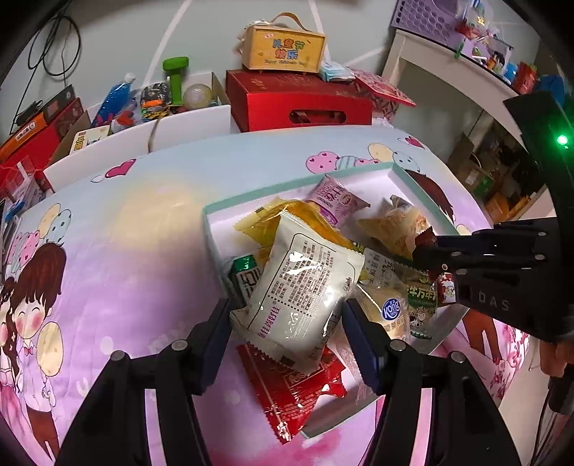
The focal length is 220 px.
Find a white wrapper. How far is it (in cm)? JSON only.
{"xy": [291, 314], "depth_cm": 11.8}
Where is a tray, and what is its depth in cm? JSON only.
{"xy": [373, 183], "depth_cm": 30.7}
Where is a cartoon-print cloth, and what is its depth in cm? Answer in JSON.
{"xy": [116, 240], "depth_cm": 20.4}
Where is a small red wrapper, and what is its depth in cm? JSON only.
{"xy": [287, 395], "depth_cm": 11.7}
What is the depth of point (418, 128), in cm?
93.6
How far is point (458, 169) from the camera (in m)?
1.154
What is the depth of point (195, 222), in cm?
23.3
